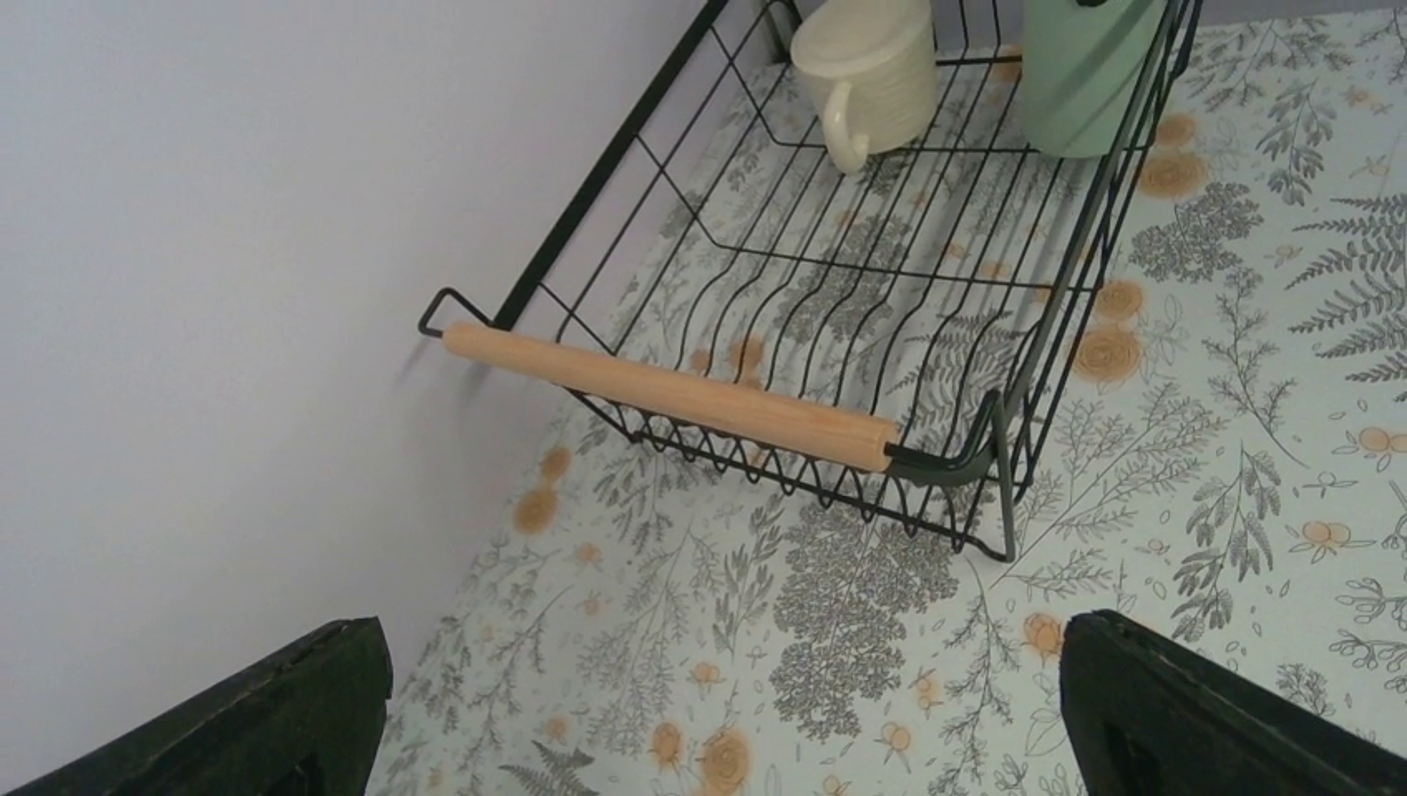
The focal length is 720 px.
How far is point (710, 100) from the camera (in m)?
0.702
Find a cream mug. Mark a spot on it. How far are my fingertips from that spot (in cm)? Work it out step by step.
Where the fingertips would meet: at (720, 655), depth ≈ 9.5 cm
Cream mug: at (861, 42), depth ≈ 50.3 cm
Ahead = object depth − fingertip depth = 50.3 − 9.5 = 40.8 cm
Right of the fingertips ≈ 10.8 cm
Down from the fingertips ≈ -28.4 cm
Total distance = √(ahead² + right² + down²) = √(40.8² + 10.8² + (-28.4)²) = 50.9 cm
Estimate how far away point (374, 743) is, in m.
0.095
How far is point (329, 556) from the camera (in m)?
0.463
